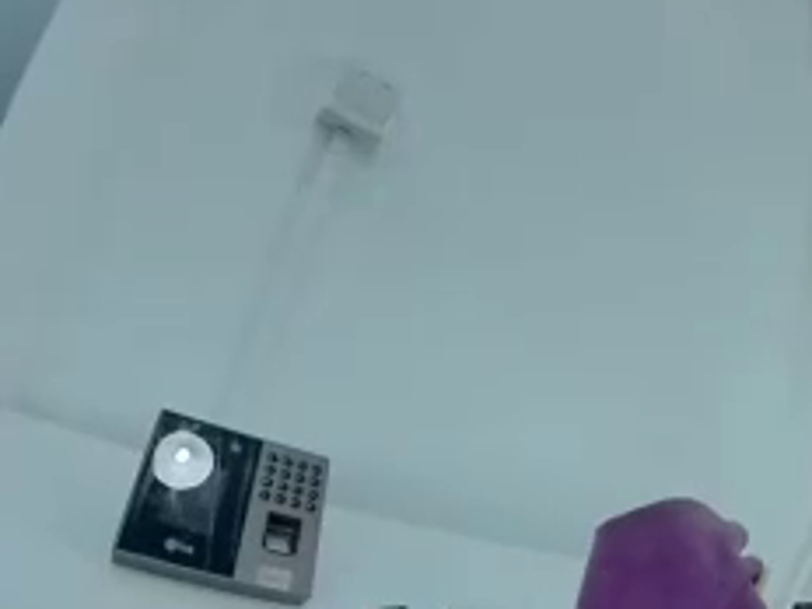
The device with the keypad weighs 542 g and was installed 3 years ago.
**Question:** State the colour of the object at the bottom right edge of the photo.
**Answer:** It is purple.

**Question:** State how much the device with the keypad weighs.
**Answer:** 542 g

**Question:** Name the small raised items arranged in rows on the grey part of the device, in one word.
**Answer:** Buttons

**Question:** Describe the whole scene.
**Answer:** A black and grey device with a keypad and a dark glossy panel is at the lower left, against a pale bluish surface. A small pale box is fixed to the surface above it, with a faint strip running down towards the device. A purple object pokes into view at the lower right.

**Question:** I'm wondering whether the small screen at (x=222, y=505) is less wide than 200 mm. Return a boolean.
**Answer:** True

